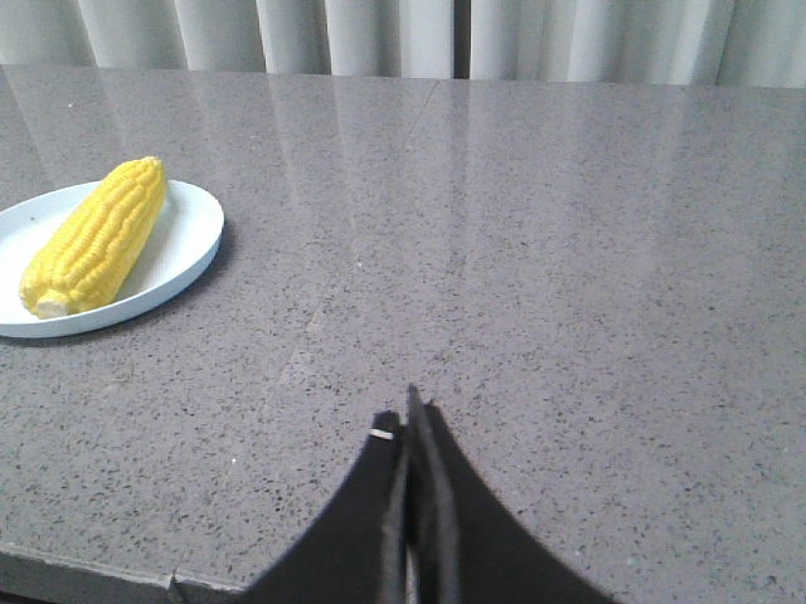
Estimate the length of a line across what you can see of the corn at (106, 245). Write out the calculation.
True span: about 5.4 cm
Edges: (70, 214), (131, 267)
Apparent span = sqrt((131 - 70)^2 + (267 - 214)^2) = 81 px
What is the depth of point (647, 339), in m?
0.36
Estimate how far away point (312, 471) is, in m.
0.29
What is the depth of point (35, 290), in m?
0.37
